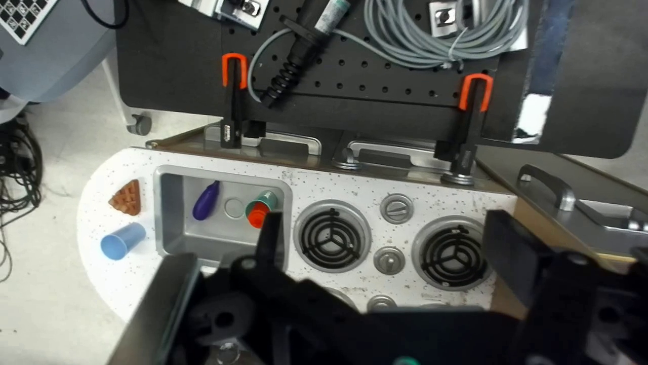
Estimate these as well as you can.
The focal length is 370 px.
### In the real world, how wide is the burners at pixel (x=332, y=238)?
12.5cm

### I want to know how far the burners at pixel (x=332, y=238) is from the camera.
62.0cm

